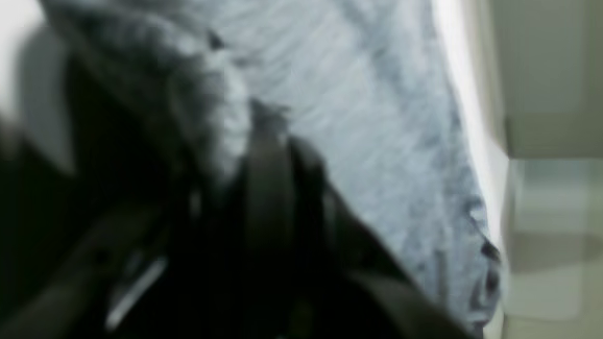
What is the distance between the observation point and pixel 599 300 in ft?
3.04

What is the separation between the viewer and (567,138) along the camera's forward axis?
88.3 cm

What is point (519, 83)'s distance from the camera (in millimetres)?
828

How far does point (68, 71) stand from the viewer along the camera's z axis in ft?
0.52

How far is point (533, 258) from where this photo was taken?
100.0cm

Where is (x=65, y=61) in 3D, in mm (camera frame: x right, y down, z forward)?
(-68, -31, 157)

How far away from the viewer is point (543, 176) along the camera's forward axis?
3.486ft

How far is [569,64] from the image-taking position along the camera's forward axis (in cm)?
78.2

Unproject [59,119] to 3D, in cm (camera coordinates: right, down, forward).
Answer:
(-6.9, -1.4, 15.6)

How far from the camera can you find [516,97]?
84.5 cm

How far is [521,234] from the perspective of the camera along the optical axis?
3.369 feet

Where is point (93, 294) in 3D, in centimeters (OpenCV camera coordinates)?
(-2.9, 1.8, 7.6)
